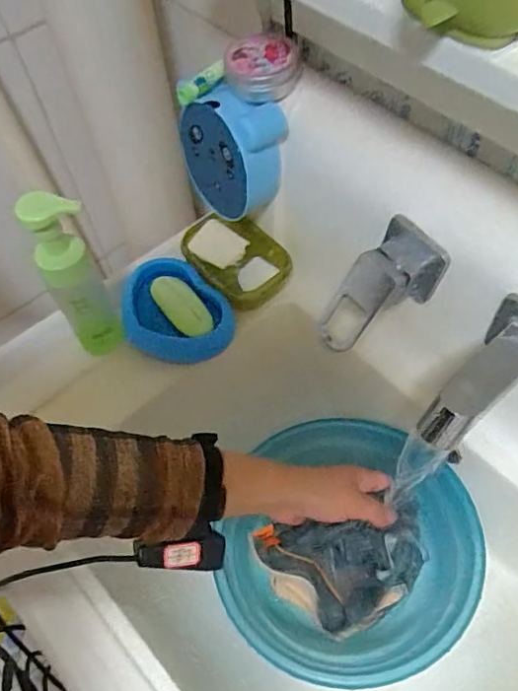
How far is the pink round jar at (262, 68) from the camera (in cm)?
49.6
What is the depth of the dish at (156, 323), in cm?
58.7
